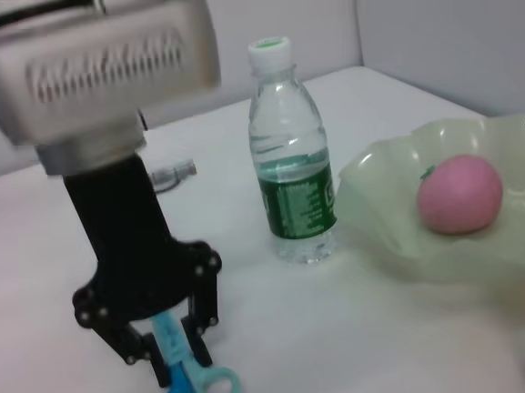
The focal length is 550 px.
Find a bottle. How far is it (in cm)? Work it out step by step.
Position in the image: (289, 150)
Endpoints: (272, 38), (306, 263)
Size in pixels = sqrt((306 - 272)^2 + (263 - 38)^2) = 228 px
Physical size: about 17.8 cm
Depth = focal length * physical size / size in pixels = 550 * 17.8 / 228 = 42.9 cm
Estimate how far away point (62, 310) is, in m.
0.472
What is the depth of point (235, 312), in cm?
42.6
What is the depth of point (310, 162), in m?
0.414
